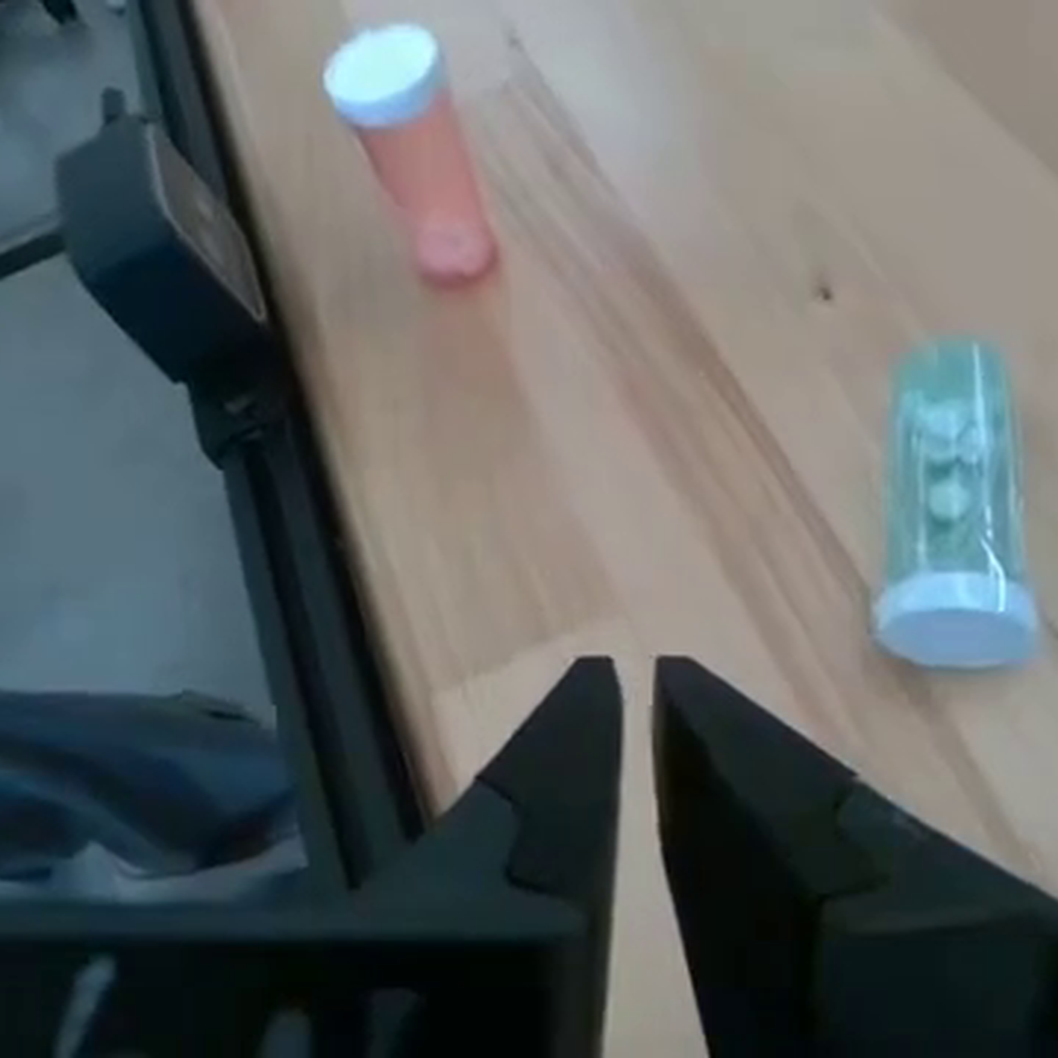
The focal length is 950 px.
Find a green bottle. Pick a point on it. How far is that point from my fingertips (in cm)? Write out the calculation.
Where the fingertips would meet: pixel (654, 688), depth ≈ 10.9 cm
Green bottle: pixel (956, 504), depth ≈ 17.3 cm
Forward = object depth − fingertip depth = 17.3 − 10.9 = 6.4 cm
Right of the fingertips ≈ 6.2 cm
Down from the fingertips ≈ -2.2 cm
Distance = √(forward² + right² + down²) = √(6.4² + 6.2² + (-2.2)²) = 9.2 cm
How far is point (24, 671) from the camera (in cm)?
101.6
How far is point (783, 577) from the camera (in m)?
0.197
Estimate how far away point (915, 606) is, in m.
0.164
